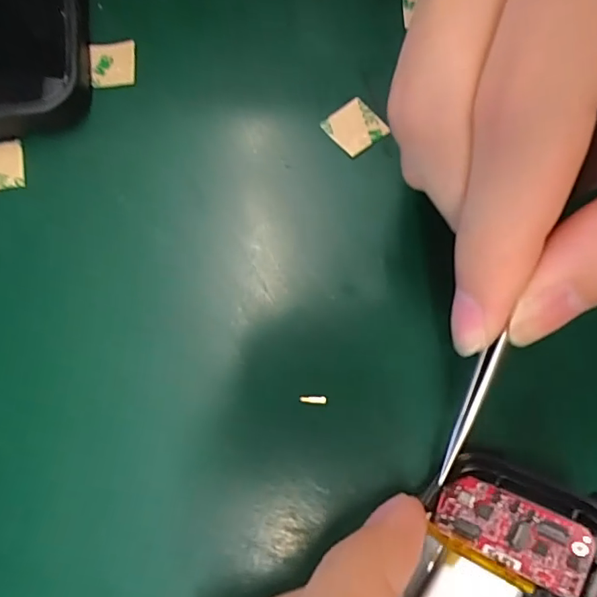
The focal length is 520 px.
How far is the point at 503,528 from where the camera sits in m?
0.110

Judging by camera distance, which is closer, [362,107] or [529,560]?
[529,560]

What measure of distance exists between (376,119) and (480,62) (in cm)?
6.4

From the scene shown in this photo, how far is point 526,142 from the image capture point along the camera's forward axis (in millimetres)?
88

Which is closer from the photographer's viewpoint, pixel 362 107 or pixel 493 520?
pixel 493 520

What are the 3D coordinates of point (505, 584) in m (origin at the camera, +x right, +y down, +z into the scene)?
(0.041, 0.056, 0.102)

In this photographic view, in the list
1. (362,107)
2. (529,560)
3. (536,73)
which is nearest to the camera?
(536,73)

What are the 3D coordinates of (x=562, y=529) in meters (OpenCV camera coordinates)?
(0.053, 0.047, 0.105)

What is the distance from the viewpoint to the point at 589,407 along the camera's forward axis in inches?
4.85

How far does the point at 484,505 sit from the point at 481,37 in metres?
0.095

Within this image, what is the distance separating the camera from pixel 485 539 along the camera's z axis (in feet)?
0.359

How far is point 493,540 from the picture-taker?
0.109 m

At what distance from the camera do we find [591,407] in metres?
0.123

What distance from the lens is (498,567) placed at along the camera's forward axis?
0.344 ft

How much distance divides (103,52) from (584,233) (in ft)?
0.491

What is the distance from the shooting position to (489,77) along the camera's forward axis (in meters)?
0.092

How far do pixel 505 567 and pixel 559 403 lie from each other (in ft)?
0.136

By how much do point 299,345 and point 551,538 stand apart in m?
0.151

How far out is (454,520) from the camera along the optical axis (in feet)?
0.375

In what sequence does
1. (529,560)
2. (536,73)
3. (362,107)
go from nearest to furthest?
1. (536,73)
2. (529,560)
3. (362,107)

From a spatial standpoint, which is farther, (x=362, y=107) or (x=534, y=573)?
(x=362, y=107)

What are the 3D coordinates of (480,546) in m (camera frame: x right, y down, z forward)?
(0.038, 0.052, 0.109)
